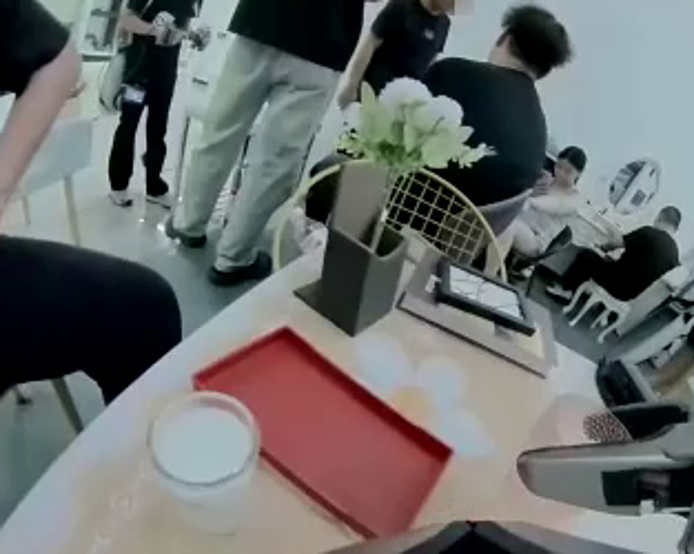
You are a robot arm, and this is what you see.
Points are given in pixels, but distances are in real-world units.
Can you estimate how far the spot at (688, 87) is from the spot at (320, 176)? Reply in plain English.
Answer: I'd say 355 centimetres.
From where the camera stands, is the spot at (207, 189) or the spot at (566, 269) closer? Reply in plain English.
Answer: The nearer one is the spot at (207, 189).
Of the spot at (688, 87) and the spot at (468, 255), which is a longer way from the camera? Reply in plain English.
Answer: I'd go with the spot at (688, 87).
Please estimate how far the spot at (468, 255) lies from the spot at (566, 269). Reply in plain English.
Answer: About 240 centimetres apart.
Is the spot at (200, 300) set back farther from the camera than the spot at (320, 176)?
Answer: yes
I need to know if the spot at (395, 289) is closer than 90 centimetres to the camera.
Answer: yes
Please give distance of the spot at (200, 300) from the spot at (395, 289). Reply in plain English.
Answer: Roughly 106 centimetres in a straight line.
